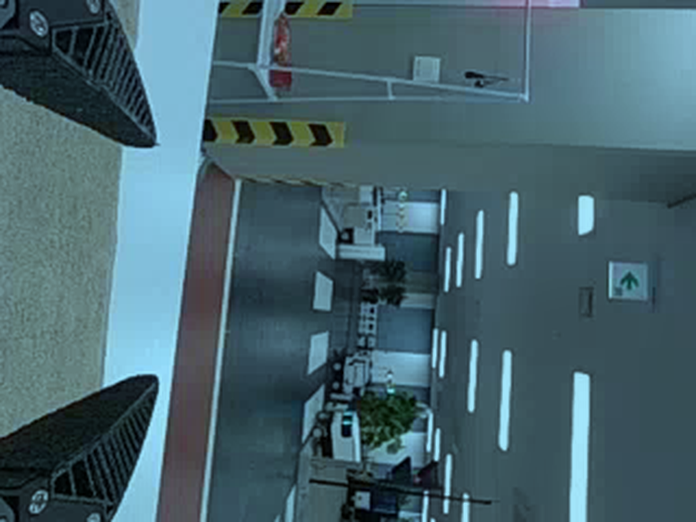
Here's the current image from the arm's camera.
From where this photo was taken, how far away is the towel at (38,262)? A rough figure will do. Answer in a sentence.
The distance from the camera to the towel at (38,262) is 33 centimeters.
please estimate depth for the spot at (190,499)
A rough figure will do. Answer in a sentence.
The spot at (190,499) has a depth from the camera of 279 centimeters.
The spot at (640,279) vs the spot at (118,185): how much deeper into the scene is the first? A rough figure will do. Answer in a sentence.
The additional distance from the camera to the spot at (640,279), beyond the spot at (118,185), is 248 centimeters.
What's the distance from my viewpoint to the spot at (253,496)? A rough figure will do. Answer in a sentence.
The spot at (253,496) is at a depth of 405 centimeters.
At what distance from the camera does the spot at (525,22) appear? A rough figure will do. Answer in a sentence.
The estimated depth of the spot at (525,22) from the camera is 219 centimeters.
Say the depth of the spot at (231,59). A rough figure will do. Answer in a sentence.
The z-distance from the camera to the spot at (231,59) is 230 centimeters.
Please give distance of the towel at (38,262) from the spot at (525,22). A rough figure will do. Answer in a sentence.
distance from the towel at (38,262) to the spot at (525,22) is roughly 240 centimeters
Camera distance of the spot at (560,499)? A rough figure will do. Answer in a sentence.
The camera is separated from the spot at (560,499) by 425 centimeters.
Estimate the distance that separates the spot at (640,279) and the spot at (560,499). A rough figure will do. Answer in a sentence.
The real-world distance between the spot at (640,279) and the spot at (560,499) is approximately 243 centimeters.
